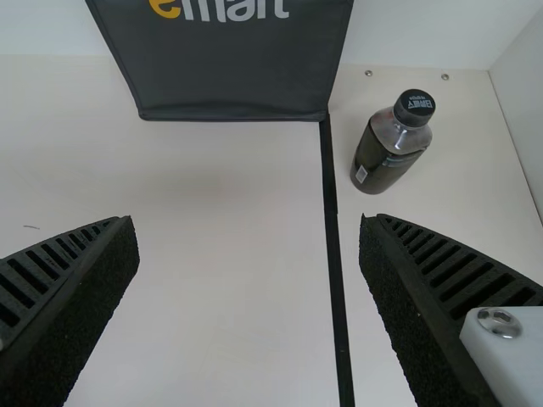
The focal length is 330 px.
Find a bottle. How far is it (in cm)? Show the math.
Position in the image: (396, 136)
Edges: (370, 120), (415, 161)
Size in pixels = sqrt((415 - 370)^2 + (161 - 120)^2) = 61 px
True size ≈ 7.2 cm
Depth = focal length * true size / size in pixels = 330 * 7.2 / 61 = 39.0 cm
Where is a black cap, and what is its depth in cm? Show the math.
Position in the image: (416, 105)
Edges: (404, 124), (424, 91)
Size in pixels = sqrt((424 - 404)^2 + (124 - 91)^2) = 39 px
True size ≈ 4.2 cm
Depth = focal length * true size / size in pixels = 330 * 4.2 / 39 = 35.5 cm
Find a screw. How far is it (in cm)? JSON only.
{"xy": [501, 322], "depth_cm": 6.1}
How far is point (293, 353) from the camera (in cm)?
39.3
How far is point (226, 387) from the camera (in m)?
0.375
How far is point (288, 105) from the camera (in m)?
0.509
